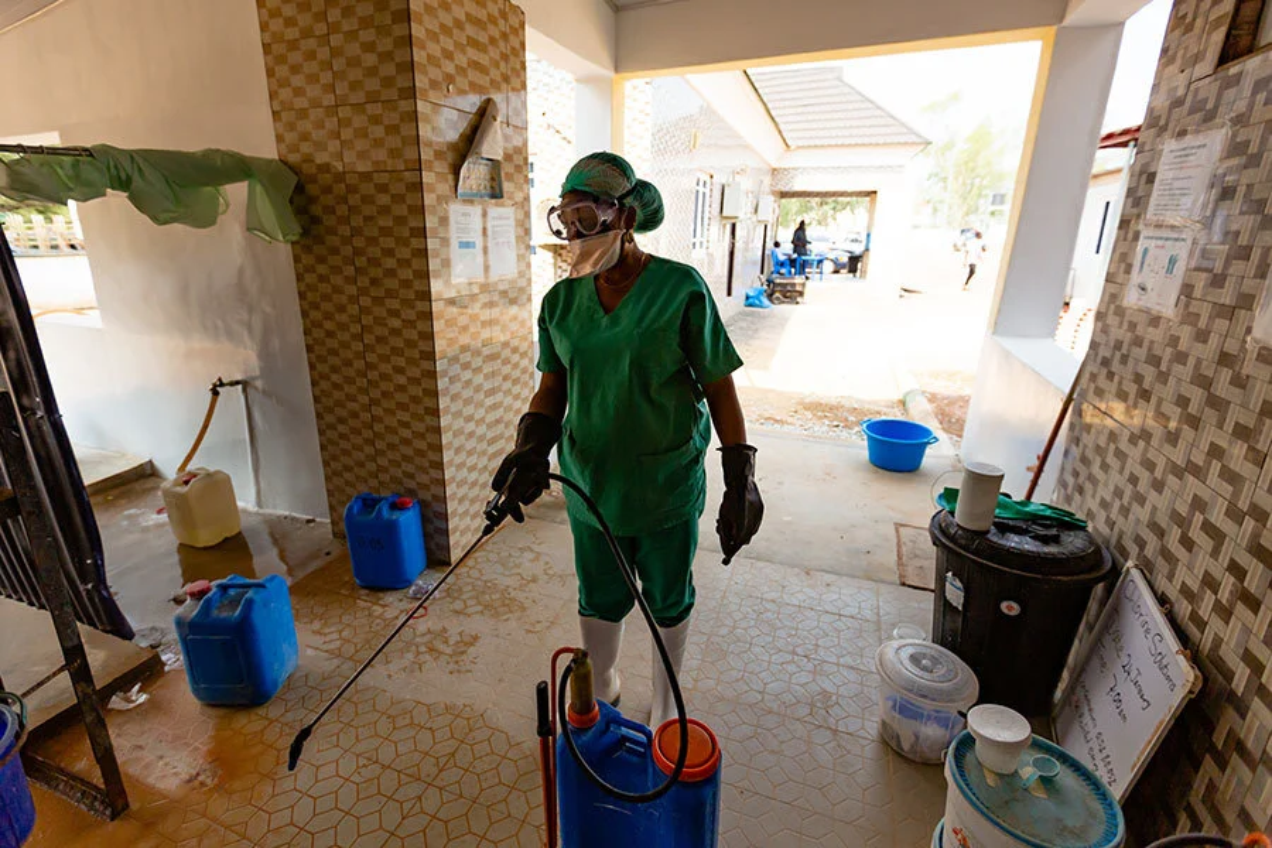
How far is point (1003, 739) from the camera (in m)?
1.242
